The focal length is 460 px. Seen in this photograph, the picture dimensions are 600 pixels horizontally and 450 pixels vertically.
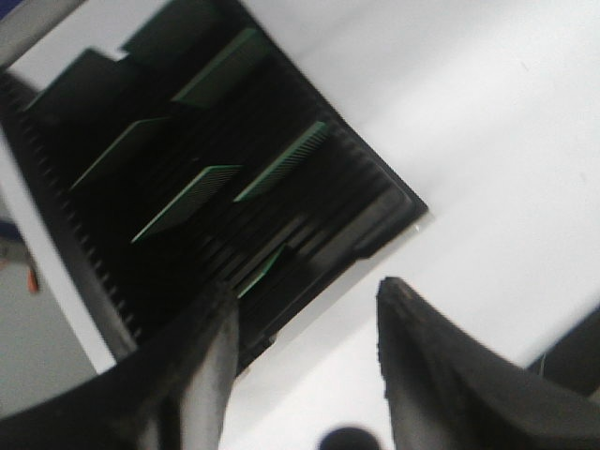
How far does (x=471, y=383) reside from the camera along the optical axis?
0.218 ft

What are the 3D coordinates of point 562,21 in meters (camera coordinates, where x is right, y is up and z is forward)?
(0.170, 0.119, 0.302)

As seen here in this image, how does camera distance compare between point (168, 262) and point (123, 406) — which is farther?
point (168, 262)

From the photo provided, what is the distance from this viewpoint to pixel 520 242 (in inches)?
11.00

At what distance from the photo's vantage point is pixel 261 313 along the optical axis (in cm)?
29.6

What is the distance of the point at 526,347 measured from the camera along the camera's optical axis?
0.880 feet

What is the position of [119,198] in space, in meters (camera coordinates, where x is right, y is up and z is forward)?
(-0.119, 0.005, 0.306)

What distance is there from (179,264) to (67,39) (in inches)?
10.16

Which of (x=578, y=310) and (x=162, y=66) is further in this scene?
(x=162, y=66)

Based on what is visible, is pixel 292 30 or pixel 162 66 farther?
pixel 292 30

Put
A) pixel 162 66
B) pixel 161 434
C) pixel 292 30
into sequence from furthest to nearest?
pixel 292 30 > pixel 162 66 > pixel 161 434

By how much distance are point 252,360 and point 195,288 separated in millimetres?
61

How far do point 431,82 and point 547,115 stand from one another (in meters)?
0.075

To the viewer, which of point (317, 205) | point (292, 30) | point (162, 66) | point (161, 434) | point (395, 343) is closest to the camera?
point (161, 434)

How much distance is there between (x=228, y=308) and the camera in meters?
0.102

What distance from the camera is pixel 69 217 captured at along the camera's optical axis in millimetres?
257

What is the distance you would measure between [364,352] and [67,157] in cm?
22.4

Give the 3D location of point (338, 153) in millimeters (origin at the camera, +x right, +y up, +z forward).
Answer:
(24, 33, 291)

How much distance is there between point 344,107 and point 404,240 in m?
0.104

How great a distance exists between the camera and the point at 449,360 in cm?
7.4

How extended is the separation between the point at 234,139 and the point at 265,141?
0.023 meters

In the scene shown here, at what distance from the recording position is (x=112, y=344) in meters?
0.227

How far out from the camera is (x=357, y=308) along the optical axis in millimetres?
302
